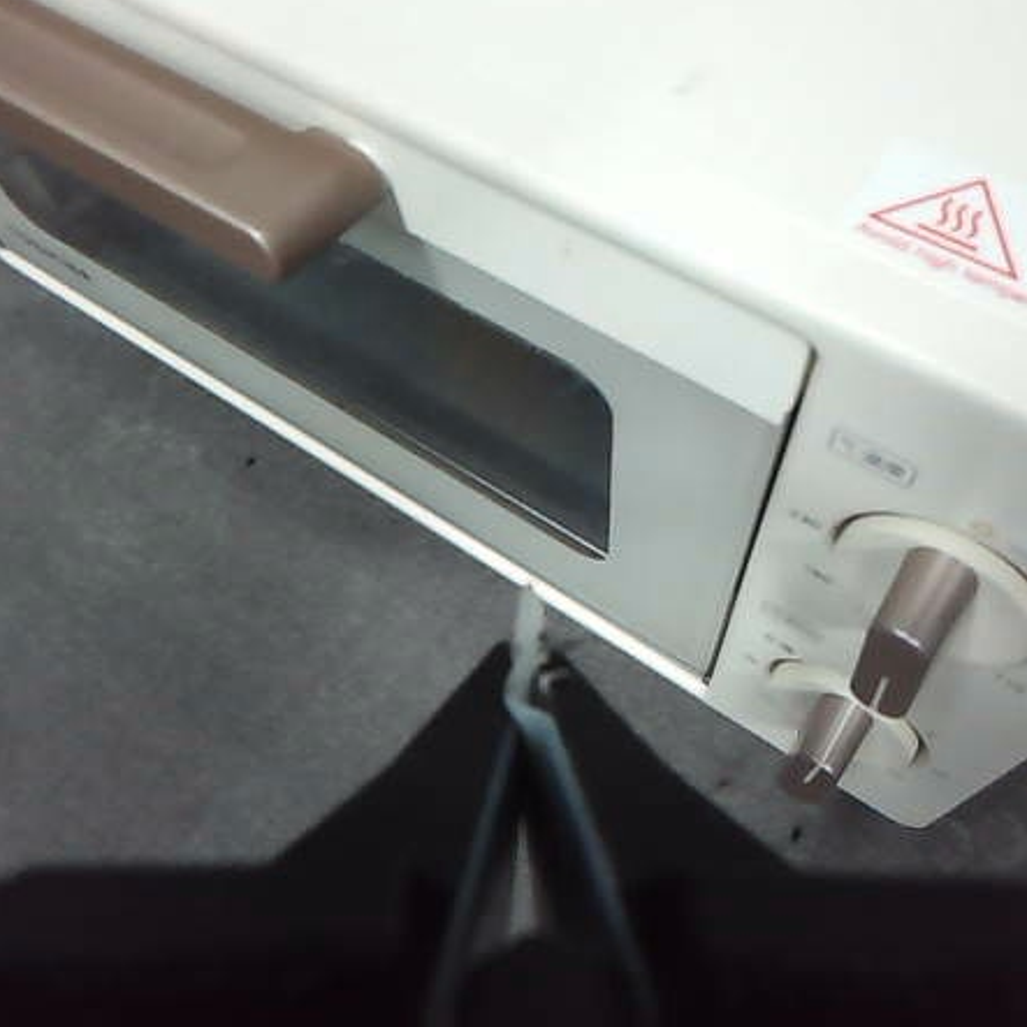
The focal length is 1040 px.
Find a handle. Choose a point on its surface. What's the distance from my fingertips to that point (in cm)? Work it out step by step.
Where the fingertips would meet: at (527, 669), depth ≈ 13.4 cm
Handle: at (265, 193), depth ≈ 17.2 cm
Ahead = object depth - fingertip depth = 17.2 - 13.4 = 3.8 cm
Right of the fingertips ≈ -4.3 cm
Down from the fingertips ≈ -7.1 cm
Total distance = √(ahead² + right² + down²) = √(3.8² + (-4.3)² + (-7.1)²) = 9.1 cm
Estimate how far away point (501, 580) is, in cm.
33.9
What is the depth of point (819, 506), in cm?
17.7
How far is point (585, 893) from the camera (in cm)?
8.8
